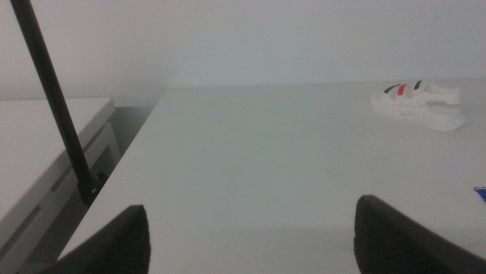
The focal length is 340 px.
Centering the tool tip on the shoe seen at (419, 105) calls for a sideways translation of 24 cm right.
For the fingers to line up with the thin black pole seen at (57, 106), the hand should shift 23 cm left.
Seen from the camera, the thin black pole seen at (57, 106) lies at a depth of 42 cm.
